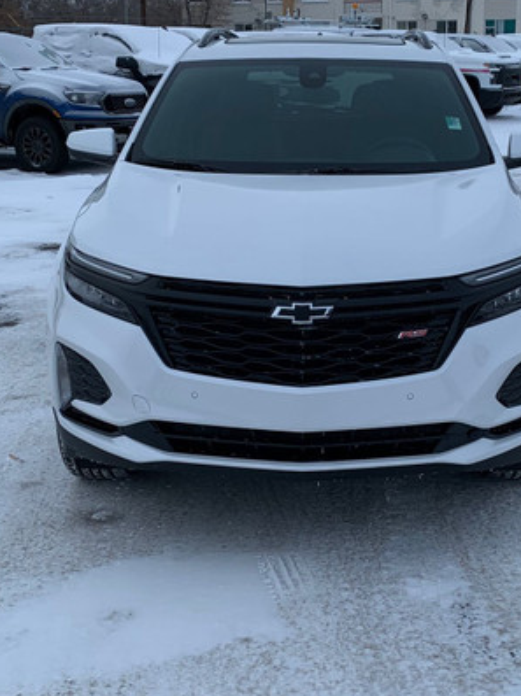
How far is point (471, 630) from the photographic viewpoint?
132 inches

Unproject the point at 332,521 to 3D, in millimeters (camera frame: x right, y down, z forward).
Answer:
(268, 646, 4127)

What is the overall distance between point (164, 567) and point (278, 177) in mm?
1664

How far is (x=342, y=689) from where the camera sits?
3071 millimetres

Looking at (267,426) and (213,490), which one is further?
(213,490)

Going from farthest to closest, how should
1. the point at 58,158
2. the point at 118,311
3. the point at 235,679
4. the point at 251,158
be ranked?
1. the point at 58,158
2. the point at 251,158
3. the point at 118,311
4. the point at 235,679

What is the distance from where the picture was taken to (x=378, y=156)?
190 inches

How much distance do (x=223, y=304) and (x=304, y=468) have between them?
23.3 inches

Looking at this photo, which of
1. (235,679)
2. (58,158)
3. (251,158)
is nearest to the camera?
(235,679)

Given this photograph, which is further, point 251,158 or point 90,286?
point 251,158

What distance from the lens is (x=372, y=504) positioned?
4.28 meters

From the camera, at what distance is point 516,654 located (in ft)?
10.5

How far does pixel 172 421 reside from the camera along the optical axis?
367cm

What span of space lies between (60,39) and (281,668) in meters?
20.0

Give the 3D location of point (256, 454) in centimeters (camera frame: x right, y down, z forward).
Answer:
(-1, 35, 364)

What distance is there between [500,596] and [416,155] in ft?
6.92

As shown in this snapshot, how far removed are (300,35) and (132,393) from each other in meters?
3.45

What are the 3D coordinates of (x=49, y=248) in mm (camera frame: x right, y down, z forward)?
(-1791, -851, 9703)

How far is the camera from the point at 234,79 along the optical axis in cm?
542

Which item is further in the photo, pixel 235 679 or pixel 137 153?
pixel 137 153

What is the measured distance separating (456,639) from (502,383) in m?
0.88

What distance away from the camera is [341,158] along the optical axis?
479 cm

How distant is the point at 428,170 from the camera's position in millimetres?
4700
